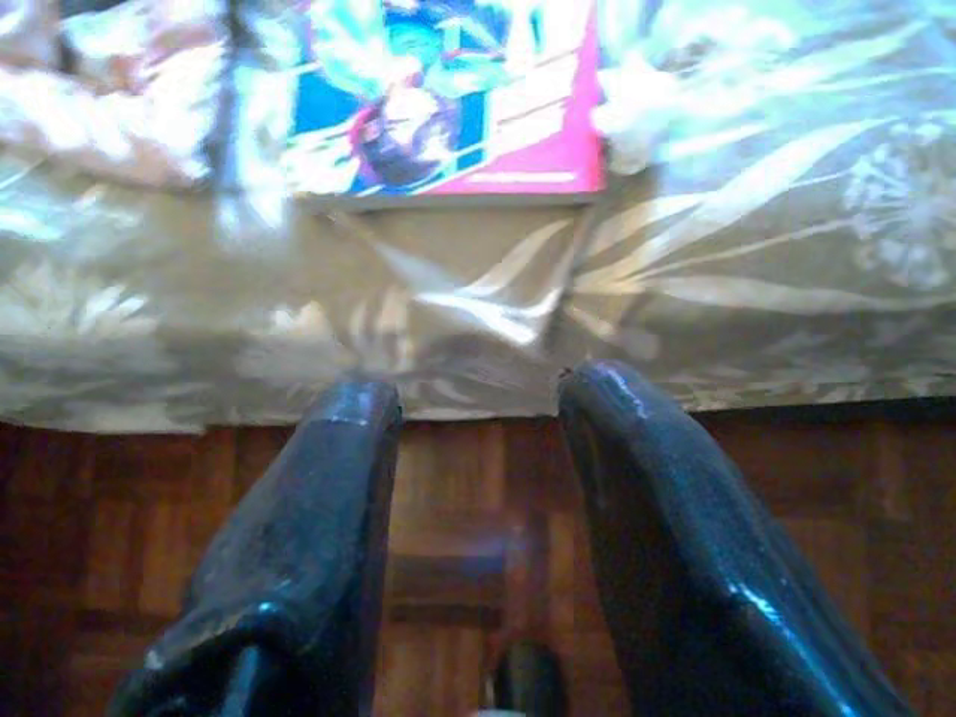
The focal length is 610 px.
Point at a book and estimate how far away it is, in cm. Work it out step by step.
Pixel: (439, 103)
Edge pixels: (296, 104), (595, 104)
Size in the image = 595 - 296 = 299 px
True size ≈ 15.8 cm
Depth = focal length * true size / size in the image = 610 * 15.8 / 299 = 32.2 cm
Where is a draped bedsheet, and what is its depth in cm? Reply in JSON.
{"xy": [771, 268], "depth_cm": 32.7}
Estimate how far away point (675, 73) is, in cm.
31.3
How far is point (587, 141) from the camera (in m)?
0.302
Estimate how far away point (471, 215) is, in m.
0.327
